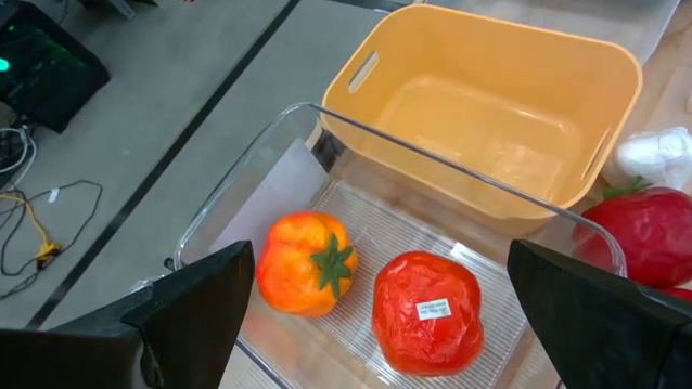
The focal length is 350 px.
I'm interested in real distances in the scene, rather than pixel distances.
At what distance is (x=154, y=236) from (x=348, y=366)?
146.2 centimetres

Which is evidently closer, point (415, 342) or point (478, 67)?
point (415, 342)

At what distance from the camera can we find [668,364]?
0.191 ft

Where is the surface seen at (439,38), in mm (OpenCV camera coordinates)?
(86, -143, 320)

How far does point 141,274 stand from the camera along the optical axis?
1429 mm

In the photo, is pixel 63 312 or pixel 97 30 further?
pixel 97 30

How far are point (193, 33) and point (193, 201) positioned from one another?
1128mm

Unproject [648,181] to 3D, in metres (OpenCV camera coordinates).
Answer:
(0.206, -0.009, 0.235)

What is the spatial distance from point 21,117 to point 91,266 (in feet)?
3.816

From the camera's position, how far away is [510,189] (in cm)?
19.5

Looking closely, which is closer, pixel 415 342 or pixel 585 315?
pixel 585 315

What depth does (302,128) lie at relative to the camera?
11.16 inches

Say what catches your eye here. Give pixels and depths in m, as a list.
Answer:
- red tomato [427,311]: 0.214 m
- orange-red tomato [306,262]: 0.247 m

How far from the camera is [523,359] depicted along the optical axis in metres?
0.244

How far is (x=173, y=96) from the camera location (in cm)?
184.8

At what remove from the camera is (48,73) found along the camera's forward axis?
190.4cm

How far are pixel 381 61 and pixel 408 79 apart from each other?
1.74 inches

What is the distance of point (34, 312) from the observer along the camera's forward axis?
1509 millimetres
